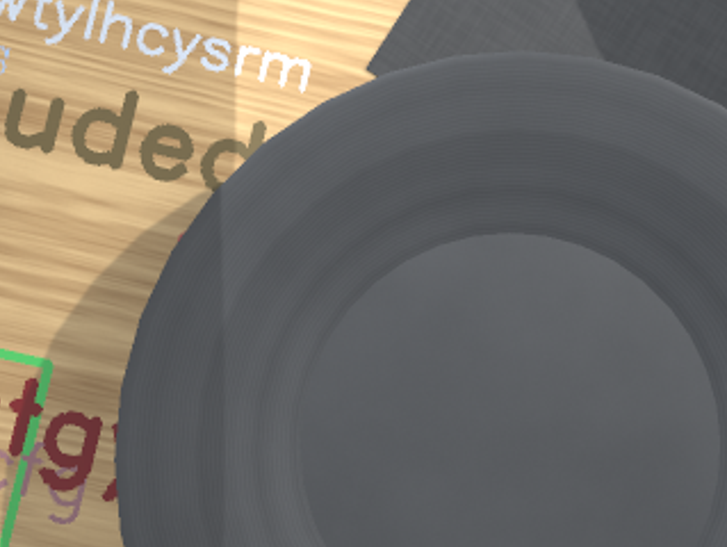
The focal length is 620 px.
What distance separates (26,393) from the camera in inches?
7.03

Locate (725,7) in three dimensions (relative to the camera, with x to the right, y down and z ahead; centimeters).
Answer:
(11.1, -8.1, 19.5)

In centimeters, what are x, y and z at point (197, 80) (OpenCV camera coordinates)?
(-4.9, -5.6, 19.0)

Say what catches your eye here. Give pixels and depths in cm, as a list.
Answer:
- plate (527,397): 17.6 cm

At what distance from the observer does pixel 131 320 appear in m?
0.182

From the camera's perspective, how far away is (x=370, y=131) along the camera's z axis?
171 millimetres

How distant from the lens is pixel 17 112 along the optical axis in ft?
0.617

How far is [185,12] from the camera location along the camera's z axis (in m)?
0.193

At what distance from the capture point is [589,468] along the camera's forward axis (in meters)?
0.174

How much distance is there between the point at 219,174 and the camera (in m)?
0.187

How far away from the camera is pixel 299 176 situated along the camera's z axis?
0.169m
